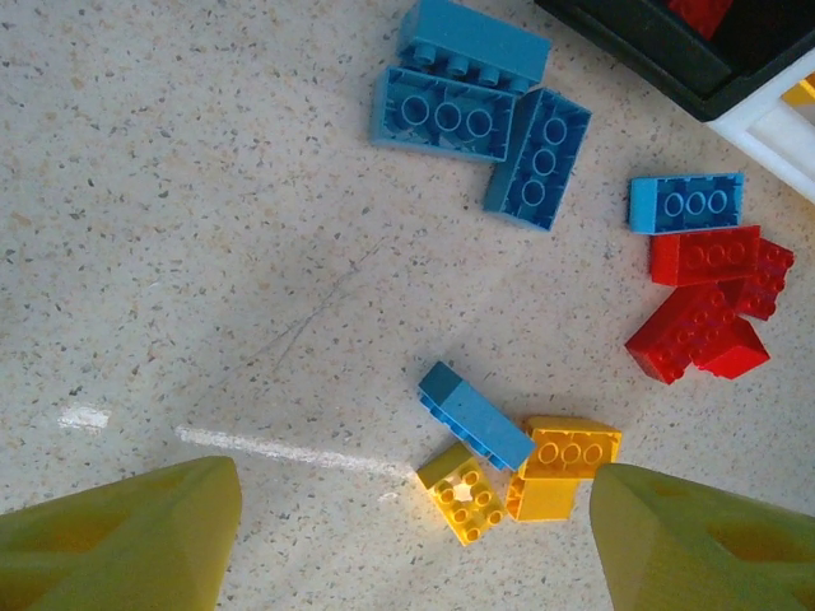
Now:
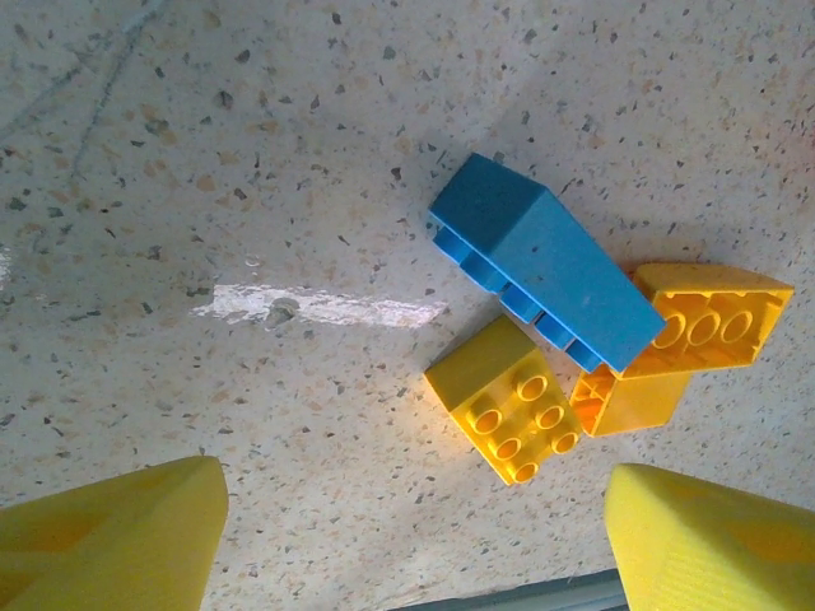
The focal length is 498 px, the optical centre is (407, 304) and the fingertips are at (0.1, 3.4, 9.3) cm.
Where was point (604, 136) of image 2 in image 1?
[503, 353]
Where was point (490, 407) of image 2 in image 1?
[449, 488]
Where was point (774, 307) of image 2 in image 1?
[614, 443]
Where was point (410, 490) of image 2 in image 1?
[407, 553]
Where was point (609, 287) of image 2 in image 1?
[498, 423]
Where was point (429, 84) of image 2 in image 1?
[418, 333]
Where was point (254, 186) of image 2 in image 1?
[342, 373]
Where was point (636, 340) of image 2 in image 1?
[518, 452]
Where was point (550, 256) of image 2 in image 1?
[468, 408]
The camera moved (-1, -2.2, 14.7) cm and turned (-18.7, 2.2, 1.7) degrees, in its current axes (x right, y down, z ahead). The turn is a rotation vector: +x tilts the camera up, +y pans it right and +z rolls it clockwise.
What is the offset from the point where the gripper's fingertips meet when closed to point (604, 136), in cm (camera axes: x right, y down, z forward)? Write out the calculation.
Match in image 1: (503, 353)
Lens distortion: small
Without the rotation = (503, 353) rotated by (18.7, -2.2, -1.7) degrees = (484, 186)
Shift in x = 484 - 604 = -120 px
Pixels from centre = 484 - 407 = 77 px
Depth = (focal length * move right - pixels from centre * move ahead) / shift = (498 * (-1) - 77 * 14.7) / (-120) = (-498 - 1131.9) / (-120) = -1629.9 / (-120) = 13.6 cm
Right of the camera = (x - centre x) * depth / focal length = (604 - 407) * 13.6 / 498 = 5.4 cm
Down from the camera = (y - centre y) * depth / focal length = (136 - 304) * 13.6 / 498 = -4.6 cm
From the fingertips = (right, down, depth) - fingertips = (5.4, -4.6, 13.6) - (0.1, 3.4, 9.3) = (5.3, -8.0, 4.3) cm
Would closing now pinch that exact spot? no
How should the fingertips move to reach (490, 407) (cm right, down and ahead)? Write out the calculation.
Match in image 1: (449, 488)
Lens distortion: small
Without the rotation = (449, 488) rotated by (18.7, -2.2, -1.7) degrees = (430, 317)
Shift in y = 317 - 407 = -90 px
Pixels from centre = 317 - 304 = 13 px
Depth = (focal length * move down - pixels from centre * move ahead) / shift = (498 * (-2.2) - 13 * 14.7) / (-90) = (-1095.6 - 191.1) / (-90) = -1286.7 / (-90) = 14.3 cm
Right of the camera = (x - centre x) * depth / focal length = (490 - 407) * 14.3 / 498 = 2.4 cm
Down from the camera = (y - centre y) * depth / focal length = (407 - 304) * 14.3 / 498 = 3.0 cm
From the fingertips = (right, down, depth) - fingertips = (2.4, 3.0, 14.3) - (0.1, 3.4, 9.3) = (2.3, -0.4, 5.0) cm
Would closing now pinch that exact spot? no
